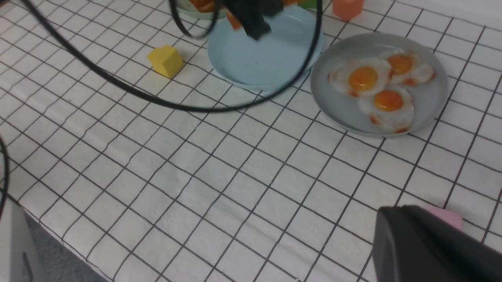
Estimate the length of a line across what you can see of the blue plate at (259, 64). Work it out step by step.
Actual size ≈ 16.5 cm
Edge pixels: (210, 61), (310, 42)
Size in the image = √((310 − 210)² + (61 − 42)²) = 102 px
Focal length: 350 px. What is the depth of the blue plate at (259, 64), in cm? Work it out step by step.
Distance from the camera = focal length × actual size ÷ size in the image = 350 × 16.5 ÷ 102 = 56.6 cm
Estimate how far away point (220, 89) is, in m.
0.558
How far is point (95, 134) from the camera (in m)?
0.545
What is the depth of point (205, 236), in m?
0.438
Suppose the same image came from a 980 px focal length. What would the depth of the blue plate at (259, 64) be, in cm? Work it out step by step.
Distance from the camera = focal length × actual size ÷ size in the image = 980 × 16.5 ÷ 102 = 158.5 cm
